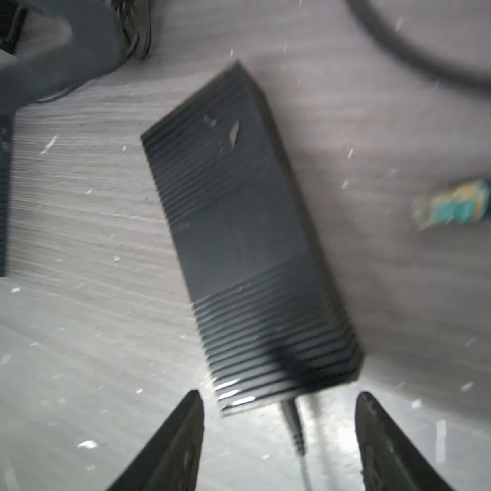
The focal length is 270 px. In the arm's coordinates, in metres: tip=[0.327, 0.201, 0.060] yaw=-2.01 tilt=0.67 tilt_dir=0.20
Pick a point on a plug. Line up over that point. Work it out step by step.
Plug: at (291, 414)
Spot straight below the gripper: (298, 381)
Error right in the image ≈ -0.009 m
Error up in the image ≈ -0.022 m
Image right, in the arm's axes = (cos(yaw), sin(yaw)) = (cos(-2.01), sin(-2.01)) = (-0.425, -0.905)
Image up, in the arm's axes = (-sin(yaw), cos(yaw)) = (0.905, -0.425)
Move = error right · image right + error up · image up = -0.009 · (-0.425, -0.905) + (-0.022) · (0.905, -0.425) = (-0.016, 0.017) m
New position = tip + move = (0.327, 0.201) + (-0.016, 0.017) = (0.311, 0.218) m
Length of the move = √((-0.016)² + 0.017²) = 0.023 m
Lined up already (within 0.02 m)? 0.023 ≥ 0.02, so no
